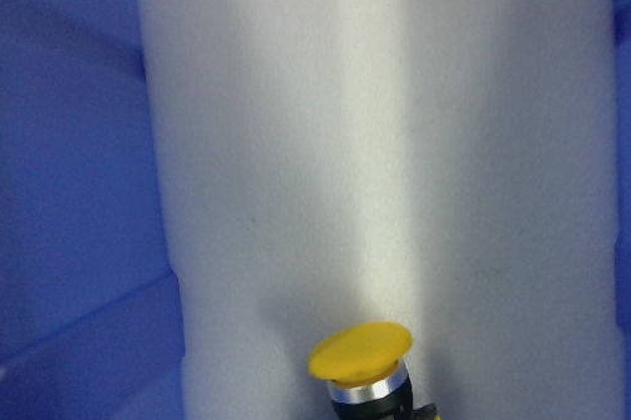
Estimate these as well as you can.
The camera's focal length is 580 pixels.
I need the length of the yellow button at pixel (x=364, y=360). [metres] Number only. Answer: 0.040
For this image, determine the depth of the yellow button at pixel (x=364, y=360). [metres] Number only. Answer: 0.203
